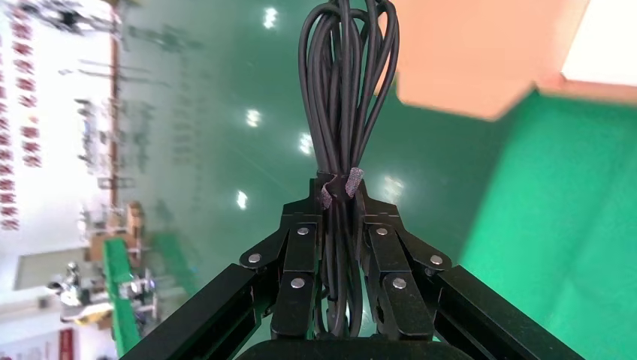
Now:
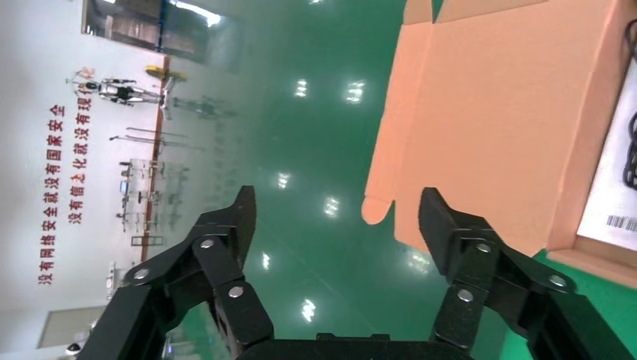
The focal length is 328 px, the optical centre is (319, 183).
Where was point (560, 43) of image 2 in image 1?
out of view
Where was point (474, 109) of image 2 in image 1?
out of view
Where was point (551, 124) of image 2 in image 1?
out of view
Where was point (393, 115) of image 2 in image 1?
out of view
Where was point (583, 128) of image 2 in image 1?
out of view
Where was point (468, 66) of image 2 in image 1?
out of view
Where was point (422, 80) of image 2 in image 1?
out of view
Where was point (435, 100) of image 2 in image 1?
out of view
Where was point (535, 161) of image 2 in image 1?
out of view
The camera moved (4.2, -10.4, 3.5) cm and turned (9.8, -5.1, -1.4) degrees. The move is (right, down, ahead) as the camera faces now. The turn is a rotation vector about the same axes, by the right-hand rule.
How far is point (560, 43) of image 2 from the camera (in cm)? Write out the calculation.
Same point in image 1: out of view, so can't triangulate
Depth by eye ≈ 29.5 cm
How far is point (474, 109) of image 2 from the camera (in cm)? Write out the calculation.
Same point in image 1: out of view, so can't triangulate
Depth by eye ≈ 36.1 cm
